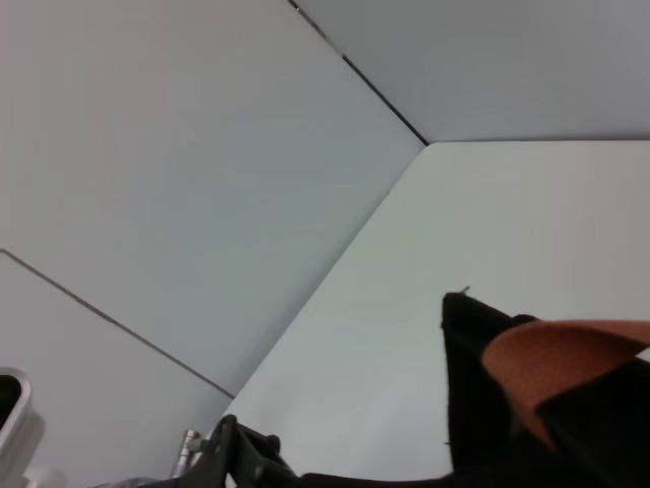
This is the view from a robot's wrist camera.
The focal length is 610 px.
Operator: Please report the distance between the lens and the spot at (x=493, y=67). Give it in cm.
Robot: 57.4cm
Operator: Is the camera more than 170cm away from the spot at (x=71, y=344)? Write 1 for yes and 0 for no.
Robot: 0
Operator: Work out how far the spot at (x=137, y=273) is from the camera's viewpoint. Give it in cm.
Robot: 69.9cm
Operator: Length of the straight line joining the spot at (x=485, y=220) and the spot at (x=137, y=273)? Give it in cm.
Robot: 38.7cm
